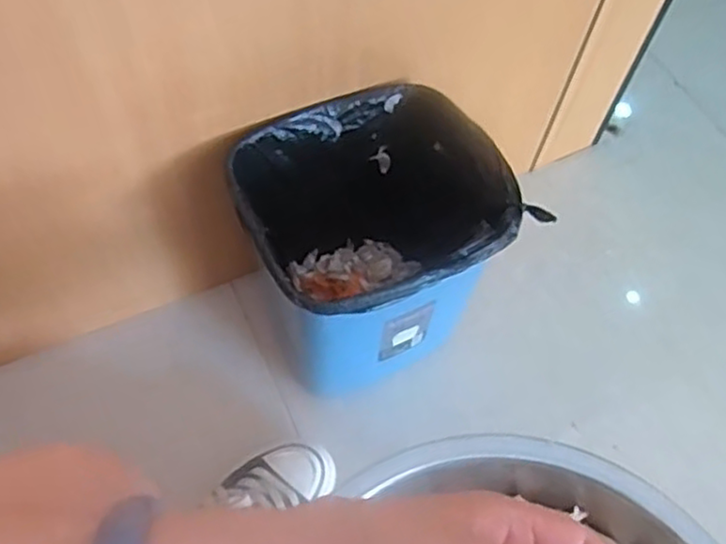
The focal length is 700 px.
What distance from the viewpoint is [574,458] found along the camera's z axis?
1.416 ft

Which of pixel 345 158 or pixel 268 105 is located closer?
pixel 268 105

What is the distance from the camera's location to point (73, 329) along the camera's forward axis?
0.855m

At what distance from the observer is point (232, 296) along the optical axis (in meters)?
0.871

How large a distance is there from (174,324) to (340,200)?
0.258 meters

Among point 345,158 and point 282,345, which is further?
point 282,345

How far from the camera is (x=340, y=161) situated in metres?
0.763

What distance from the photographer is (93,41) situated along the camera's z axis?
546mm

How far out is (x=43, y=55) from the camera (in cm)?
53.5

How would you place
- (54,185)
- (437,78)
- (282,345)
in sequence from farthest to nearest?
1. (282,345)
2. (437,78)
3. (54,185)

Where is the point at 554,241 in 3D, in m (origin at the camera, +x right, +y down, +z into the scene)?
(0.276, -0.044, 1.012)

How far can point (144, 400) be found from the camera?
2.779 feet

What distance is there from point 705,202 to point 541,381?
1.327 feet

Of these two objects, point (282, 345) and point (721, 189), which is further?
point (721, 189)

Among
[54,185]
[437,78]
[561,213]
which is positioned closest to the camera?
[54,185]

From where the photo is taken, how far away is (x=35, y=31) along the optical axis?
0.516 meters

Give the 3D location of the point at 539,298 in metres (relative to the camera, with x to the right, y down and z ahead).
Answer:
(0.244, 0.037, 0.970)

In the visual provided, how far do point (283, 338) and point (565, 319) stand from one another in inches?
15.09

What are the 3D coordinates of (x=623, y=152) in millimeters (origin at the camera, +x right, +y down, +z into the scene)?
(411, -189, 1112)

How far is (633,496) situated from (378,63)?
474mm

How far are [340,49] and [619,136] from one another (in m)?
0.625

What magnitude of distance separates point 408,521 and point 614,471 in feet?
0.728

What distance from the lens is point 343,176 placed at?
0.781m
